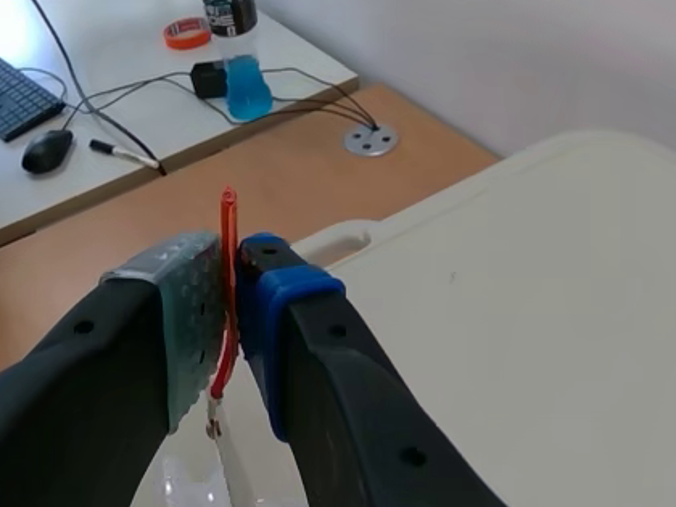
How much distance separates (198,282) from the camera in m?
0.114

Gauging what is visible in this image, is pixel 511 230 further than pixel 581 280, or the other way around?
pixel 511 230

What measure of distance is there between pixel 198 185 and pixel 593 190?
1.800 feet

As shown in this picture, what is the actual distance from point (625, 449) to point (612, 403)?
26 mm

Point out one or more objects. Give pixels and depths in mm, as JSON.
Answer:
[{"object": "dark-capped bottle", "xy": [230, 5], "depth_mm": 814}, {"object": "mouse", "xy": [49, 152], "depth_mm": 886}, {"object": "thin orange handle", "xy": [227, 247], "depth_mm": 128}]

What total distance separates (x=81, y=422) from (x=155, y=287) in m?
0.027

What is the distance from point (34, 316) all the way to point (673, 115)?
69.6 centimetres

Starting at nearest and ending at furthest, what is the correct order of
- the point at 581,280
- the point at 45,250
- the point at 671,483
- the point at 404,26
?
the point at 671,483, the point at 581,280, the point at 45,250, the point at 404,26

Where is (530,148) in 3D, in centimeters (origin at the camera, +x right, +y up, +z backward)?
(14.2, 7.8, -47.9)

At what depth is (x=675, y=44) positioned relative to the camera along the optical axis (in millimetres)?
563

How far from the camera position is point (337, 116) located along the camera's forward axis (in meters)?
0.939

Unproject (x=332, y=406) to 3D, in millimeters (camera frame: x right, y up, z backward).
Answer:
(-1, -19, -77)

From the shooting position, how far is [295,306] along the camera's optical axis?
9.9 centimetres

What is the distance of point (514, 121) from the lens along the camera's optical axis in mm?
784

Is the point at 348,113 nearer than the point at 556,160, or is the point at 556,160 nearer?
the point at 556,160

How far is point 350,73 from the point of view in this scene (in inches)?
39.30

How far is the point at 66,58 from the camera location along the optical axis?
112.9 centimetres

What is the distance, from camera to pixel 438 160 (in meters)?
0.845
